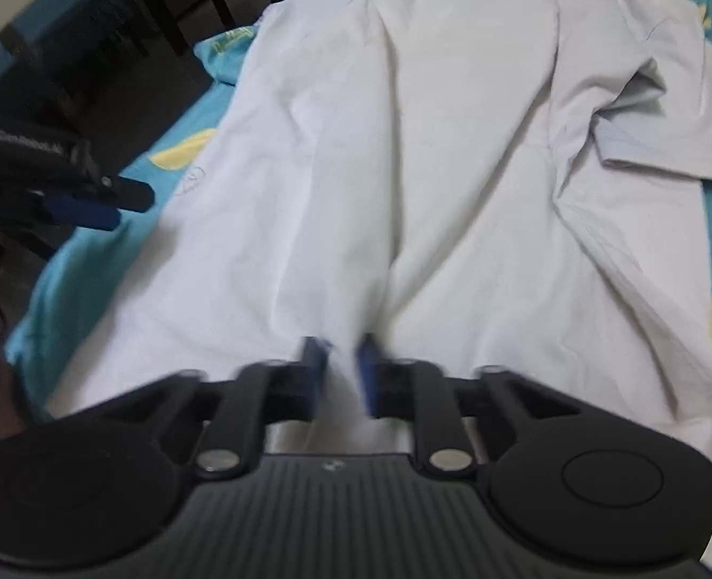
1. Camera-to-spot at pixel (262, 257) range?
20.2 centimetres
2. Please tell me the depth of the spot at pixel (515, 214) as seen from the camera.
18.1 centimetres
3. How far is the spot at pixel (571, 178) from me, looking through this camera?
18.4 centimetres
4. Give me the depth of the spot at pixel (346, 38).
29.6 centimetres
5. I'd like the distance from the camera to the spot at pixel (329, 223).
19.2 centimetres
